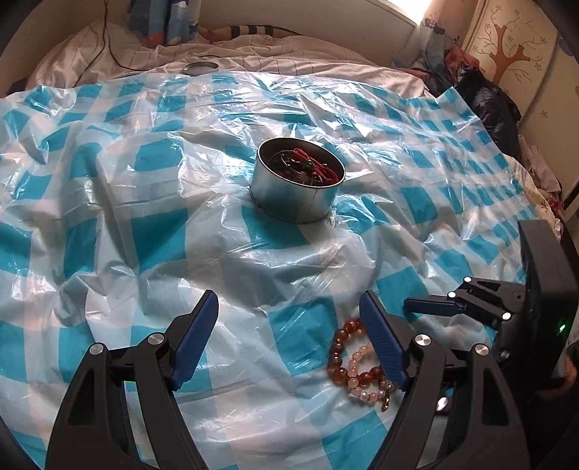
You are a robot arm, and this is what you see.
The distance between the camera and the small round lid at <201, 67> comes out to 46.4 cm.
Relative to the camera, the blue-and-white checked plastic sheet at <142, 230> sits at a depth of 17.4 cm.
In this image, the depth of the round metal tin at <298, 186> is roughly 20.0 cm.
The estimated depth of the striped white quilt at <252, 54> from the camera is 55.0 cm.
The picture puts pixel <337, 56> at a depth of 72.4 cm.
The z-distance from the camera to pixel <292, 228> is 22.5 cm.
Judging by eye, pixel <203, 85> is 38.4 cm from the camera.
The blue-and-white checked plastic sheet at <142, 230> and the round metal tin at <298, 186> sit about 14.9 cm from each other.
